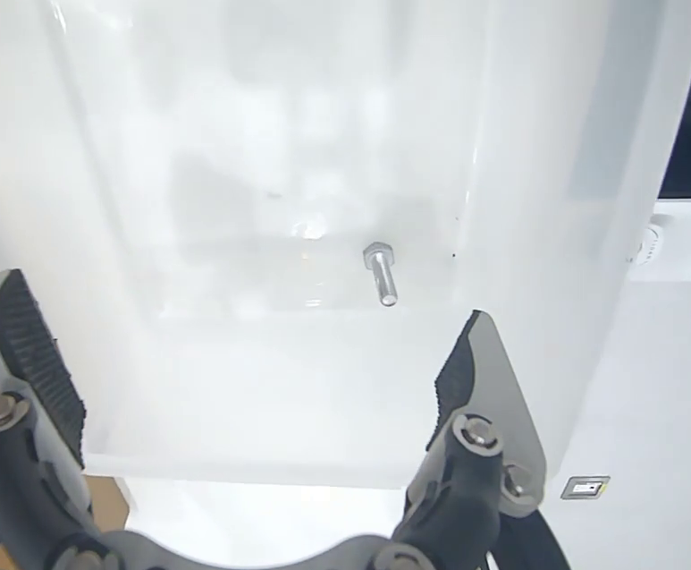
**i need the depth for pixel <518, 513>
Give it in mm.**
Roughly 86 mm.

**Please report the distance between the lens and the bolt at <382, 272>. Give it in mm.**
Its depth is about 208 mm.

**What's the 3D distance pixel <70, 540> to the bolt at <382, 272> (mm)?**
roughly 169 mm

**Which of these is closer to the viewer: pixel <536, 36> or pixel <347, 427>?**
The nearer one is pixel <536, 36>.

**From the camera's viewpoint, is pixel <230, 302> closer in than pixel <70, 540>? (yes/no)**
No.

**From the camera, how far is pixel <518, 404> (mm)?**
Somewhere near 103 mm.

